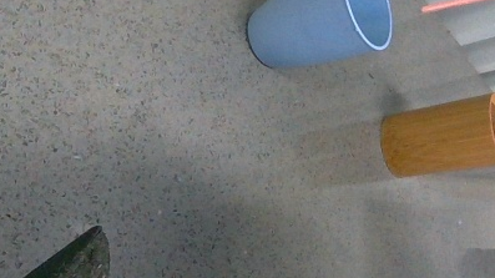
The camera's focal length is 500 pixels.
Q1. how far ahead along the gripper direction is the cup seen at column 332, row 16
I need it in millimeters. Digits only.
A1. 285

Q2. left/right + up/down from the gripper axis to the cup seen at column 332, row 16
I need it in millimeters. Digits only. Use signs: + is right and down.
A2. (+39, +27)

